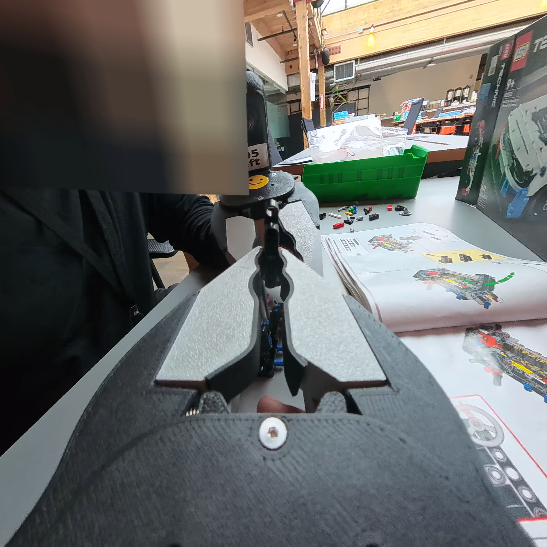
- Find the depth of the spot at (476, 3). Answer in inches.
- Estimated at 192.0 inches.
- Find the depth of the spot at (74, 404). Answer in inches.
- Estimated at 8.0 inches.
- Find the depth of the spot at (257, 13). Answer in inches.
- Estimated at 154.1 inches.
